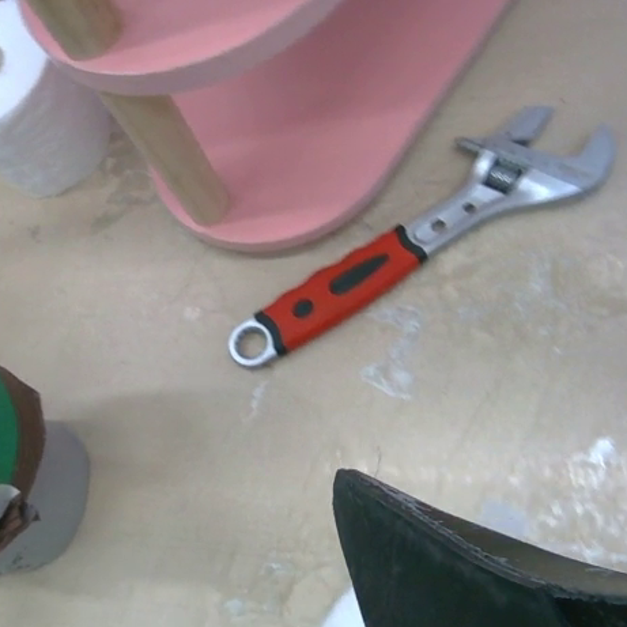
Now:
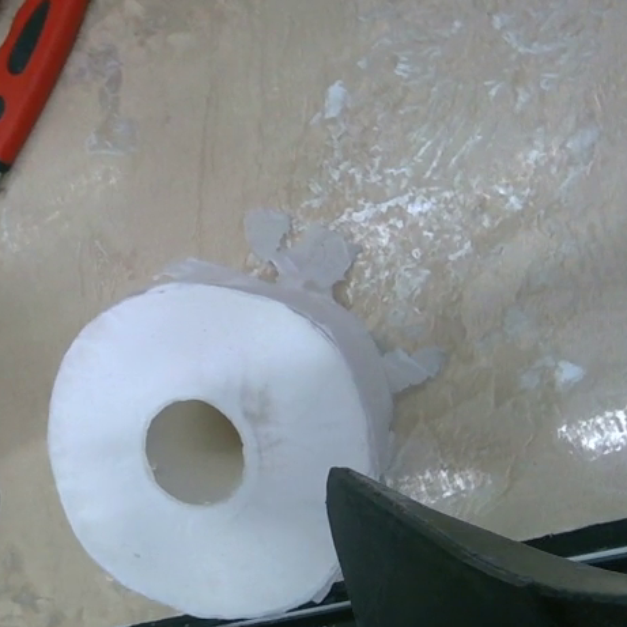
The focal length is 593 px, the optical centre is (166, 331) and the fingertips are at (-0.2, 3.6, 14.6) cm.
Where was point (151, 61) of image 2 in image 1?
[449, 340]
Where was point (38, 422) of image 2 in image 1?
[211, 570]
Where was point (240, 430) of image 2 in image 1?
out of view
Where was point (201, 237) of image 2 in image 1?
[437, 496]
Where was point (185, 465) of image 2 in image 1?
out of view
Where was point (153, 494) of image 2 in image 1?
out of view
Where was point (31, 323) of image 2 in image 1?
[244, 485]
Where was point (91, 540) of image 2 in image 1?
out of view
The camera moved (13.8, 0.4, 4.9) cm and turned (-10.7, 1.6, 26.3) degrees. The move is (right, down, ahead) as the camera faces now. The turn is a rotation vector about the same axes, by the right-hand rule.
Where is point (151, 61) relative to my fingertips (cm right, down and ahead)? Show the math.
Same point in image 1: (449, 340)
Lens distortion: small
Corrected for the turn = (449, 340) rotated by (10.7, -1.6, -26.3) degrees = (388, 106)
Disparity in x = 388 - 151 = 237 px
Pixels from centre = 388 - 166 = 222 px
Depth = (focal length · move right - pixels from centre · move ahead) / disparity = (593 · 13.8 - 222 · 4.9) / 237 = (8183.4 - 1087.8) / 237 = 7095.6 / 237 = 29.9 cm
Right of the camera = (x - centre x) · depth / focal length = (151 - 166) · 29.9 / 593 = -0.8 cm
Down from the camera = (y - centre y) · depth / focal length = (61 - 331) · 29.9 / 593 = -13.6 cm
Offset = (right, down, depth) - fingertips = (-0.8, -13.6, 29.9) - (-0.2, 3.6, 14.6) = (-0.6, -17.2, 15.3) cm
Between the fingers? no
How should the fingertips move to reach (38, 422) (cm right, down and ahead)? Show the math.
Same point in image 1: (211, 570)
Lens distortion: small
Corrected for the turn = (211, 570) rotated by (10.7, -1.6, -26.3) degrees = (265, 414)
Disparity in x = 265 - 38 = 227 px
Pixels from centre = 265 - 166 = 99 px
Depth = (focal length · move right - pixels from centre · move ahead) / disparity = (593 · 13.8 - 99 · 4.9) / 227 = (8183.4 - 485.1) / 227 = 7698.3 / 227 = 33.9 cm
Right of the camera = (x - centre x) · depth / focal length = (38 - 166) · 33.9 / 593 = -7.3 cm
Down from the camera = (y - centre y) · depth / focal length = (422 - 331) · 33.9 / 593 = 5.2 cm
Offset = (right, down, depth) - fingertips = (-7.3, 5.2, 33.9) - (-0.2, 3.6, 14.6) = (-7.1, 1.6, 19.3) cm
Between the fingers? no
